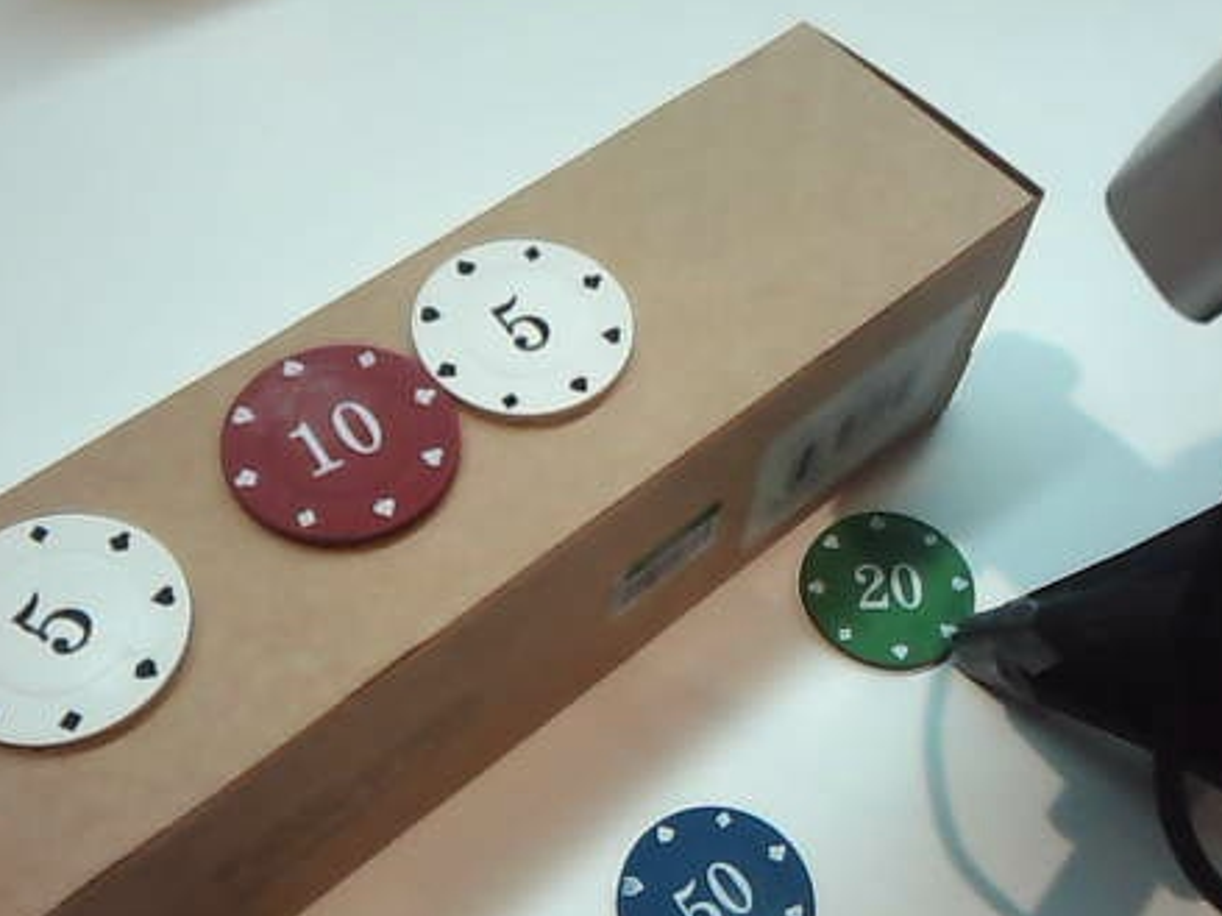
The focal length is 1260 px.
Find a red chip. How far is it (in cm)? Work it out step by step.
Location: (338, 441)
Edges: (221, 445), (457, 445)
Span in pixels = 457 - 221 = 236 px
True span: about 3.8 cm
Depth = focal length * true span / span in pixels = 1260 * 3.8 / 236 = 20.3 cm
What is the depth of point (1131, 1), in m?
0.373
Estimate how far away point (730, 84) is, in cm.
25.2
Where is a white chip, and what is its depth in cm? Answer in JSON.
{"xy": [54, 627], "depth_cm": 18.7}
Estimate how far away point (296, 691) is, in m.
0.188
